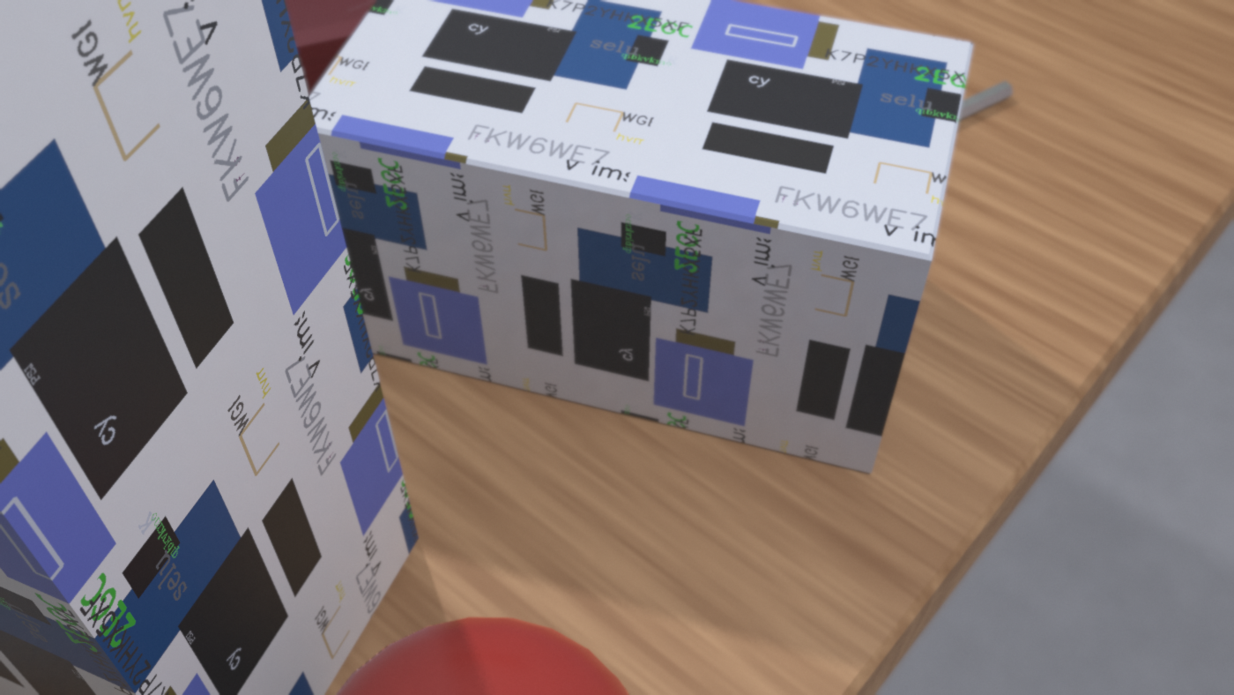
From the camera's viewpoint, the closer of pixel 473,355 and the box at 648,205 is the box at 648,205.
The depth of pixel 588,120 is 25.4cm.
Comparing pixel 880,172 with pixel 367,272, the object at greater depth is pixel 367,272.
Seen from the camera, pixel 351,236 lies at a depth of 27.6cm.
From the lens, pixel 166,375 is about 16.7cm away.
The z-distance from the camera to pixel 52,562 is 15.7cm.
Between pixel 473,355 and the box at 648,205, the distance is 7.5cm.
